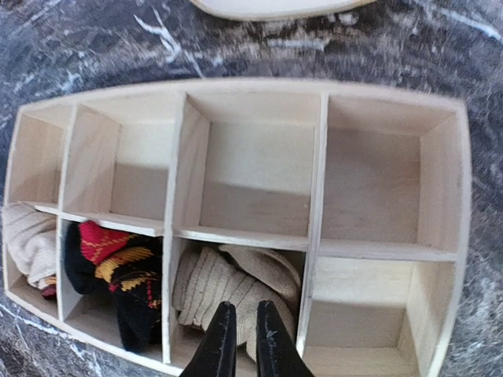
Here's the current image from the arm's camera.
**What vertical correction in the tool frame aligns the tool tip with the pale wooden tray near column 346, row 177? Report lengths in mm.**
Up: 24 millimeters

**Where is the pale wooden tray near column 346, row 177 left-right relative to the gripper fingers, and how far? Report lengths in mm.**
Right: 64 millimeters

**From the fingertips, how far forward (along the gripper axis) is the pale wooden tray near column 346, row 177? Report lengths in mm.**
Approximately 87 millimeters

